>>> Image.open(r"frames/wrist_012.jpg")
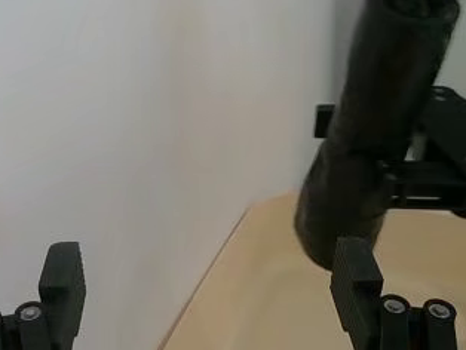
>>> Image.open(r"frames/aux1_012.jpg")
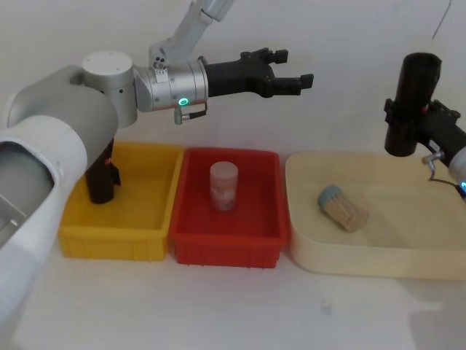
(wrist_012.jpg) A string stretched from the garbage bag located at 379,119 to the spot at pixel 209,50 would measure 24 centimetres.
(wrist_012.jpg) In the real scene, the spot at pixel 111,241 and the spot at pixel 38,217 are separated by 8 centimetres, point to point.
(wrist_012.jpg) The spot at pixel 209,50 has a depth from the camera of 47 centimetres.
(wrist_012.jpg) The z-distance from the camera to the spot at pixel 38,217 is 28 centimetres.
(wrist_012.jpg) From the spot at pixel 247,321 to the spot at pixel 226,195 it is 12 centimetres.
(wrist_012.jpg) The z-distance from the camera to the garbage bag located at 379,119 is 26 centimetres.
